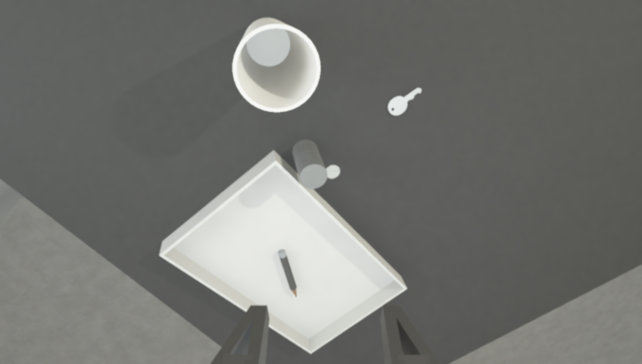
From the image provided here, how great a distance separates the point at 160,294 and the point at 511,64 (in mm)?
562

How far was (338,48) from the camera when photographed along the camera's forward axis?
17.37 inches

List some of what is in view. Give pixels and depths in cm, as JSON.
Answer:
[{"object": "coin", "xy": [332, 171], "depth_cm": 51.8}, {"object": "pencil", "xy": [288, 271], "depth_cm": 57.7}, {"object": "cup", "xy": [275, 66], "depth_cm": 43.1}, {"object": "tray", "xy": [308, 244], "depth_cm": 57.2}, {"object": "key", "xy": [401, 101], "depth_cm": 48.5}, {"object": "cylinder", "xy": [309, 164], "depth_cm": 43.6}]

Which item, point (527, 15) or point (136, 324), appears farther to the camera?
point (136, 324)

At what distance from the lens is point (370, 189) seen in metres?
0.547

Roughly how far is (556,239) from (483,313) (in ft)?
0.616

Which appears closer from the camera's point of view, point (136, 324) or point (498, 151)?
point (498, 151)

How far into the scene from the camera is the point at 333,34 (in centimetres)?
43.2

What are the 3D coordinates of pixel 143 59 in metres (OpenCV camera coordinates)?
(-0.182, -0.125, 0.410)

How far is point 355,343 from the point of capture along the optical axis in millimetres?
715

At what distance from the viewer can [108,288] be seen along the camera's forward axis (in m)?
1.672

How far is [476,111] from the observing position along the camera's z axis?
515mm

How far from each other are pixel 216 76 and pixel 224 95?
21 mm

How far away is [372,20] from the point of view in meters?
0.432

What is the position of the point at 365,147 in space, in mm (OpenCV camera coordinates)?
(57, -44, 512)

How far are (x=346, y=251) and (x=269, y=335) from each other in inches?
8.12

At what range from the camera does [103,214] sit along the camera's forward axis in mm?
491

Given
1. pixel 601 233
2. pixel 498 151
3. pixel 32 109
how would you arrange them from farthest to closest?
pixel 601 233 → pixel 498 151 → pixel 32 109
